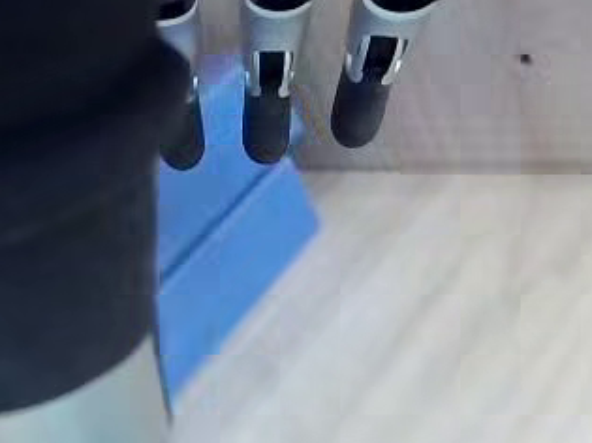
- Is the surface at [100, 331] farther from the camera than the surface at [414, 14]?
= no
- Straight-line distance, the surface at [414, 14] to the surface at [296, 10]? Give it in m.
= 0.026
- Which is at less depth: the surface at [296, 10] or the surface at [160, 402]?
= surface at [160, 402]
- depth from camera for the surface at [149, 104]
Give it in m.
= 0.051
